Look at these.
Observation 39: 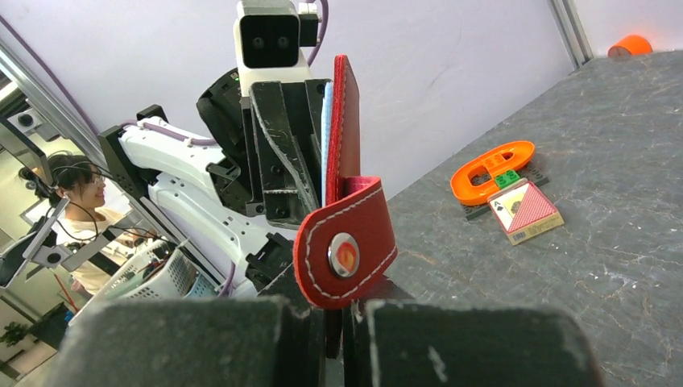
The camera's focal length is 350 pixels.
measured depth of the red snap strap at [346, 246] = 87 mm
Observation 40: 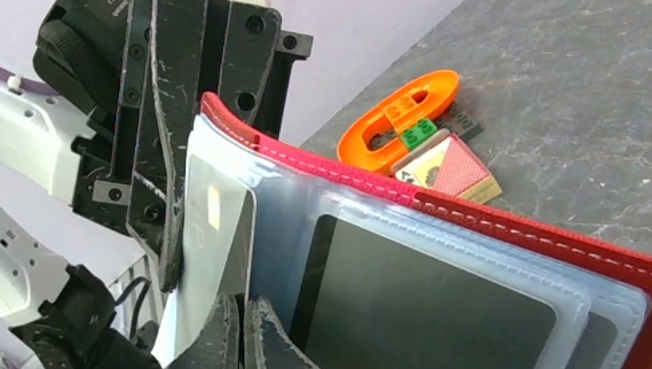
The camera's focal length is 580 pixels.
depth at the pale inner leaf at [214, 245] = 161 mm
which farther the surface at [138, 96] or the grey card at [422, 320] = The surface at [138, 96]
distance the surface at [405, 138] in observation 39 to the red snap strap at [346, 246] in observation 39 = 765 mm
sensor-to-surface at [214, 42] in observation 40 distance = 234 mm
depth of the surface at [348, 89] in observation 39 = 119 mm
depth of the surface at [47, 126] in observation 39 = 714 mm
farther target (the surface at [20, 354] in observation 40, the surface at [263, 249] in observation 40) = The surface at [20, 354] in observation 40
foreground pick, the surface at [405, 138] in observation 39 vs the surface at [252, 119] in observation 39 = The surface at [252, 119] in observation 39
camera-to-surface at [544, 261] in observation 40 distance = 119 mm
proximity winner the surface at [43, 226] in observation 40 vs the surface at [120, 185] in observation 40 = The surface at [120, 185] in observation 40
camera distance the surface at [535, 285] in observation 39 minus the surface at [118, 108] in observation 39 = -354 mm
